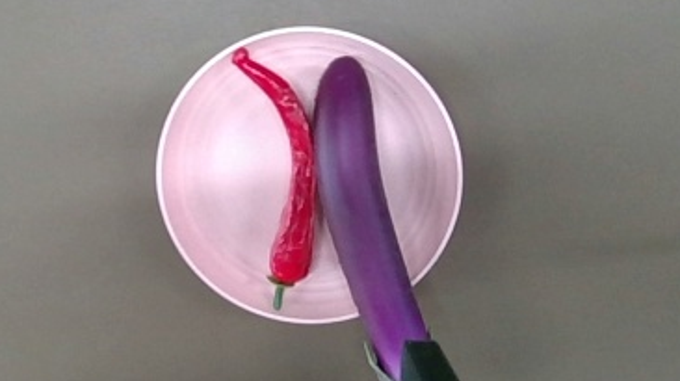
The arm's lateral step to align the jaws with the red chili pepper near 301,181 is 5cm right.
Of the pink plate near 225,171 and the purple eggplant near 365,207, the one with less distance to the fingertips is the purple eggplant.
Along the tool axis, the red chili pepper near 301,181 sits beyond the tool tip by 30cm.
